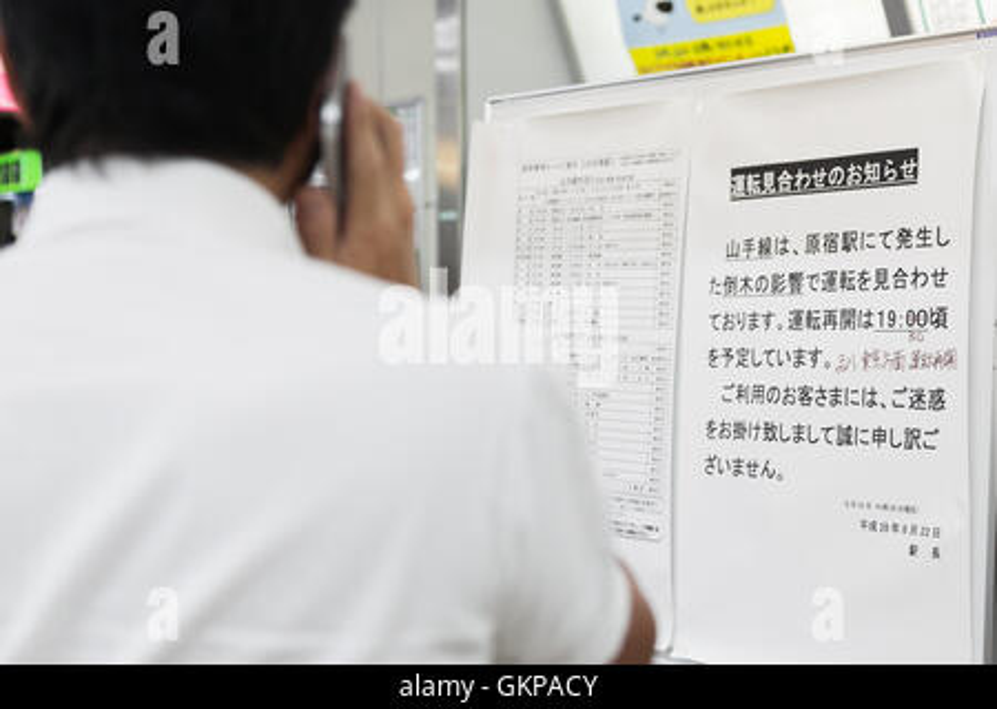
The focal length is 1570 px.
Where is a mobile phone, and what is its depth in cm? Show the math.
Location: (335, 134)
Edges: (340, 40), (340, 218)
Size in the image = 218 − 40 = 178 px
Physical size ≈ 12.5 cm
Depth = focal length × physical size / size in the image = 1570 × 12.5 / 178 = 110.3 cm
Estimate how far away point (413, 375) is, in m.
0.945
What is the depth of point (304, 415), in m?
0.932
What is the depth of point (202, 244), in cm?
98.4
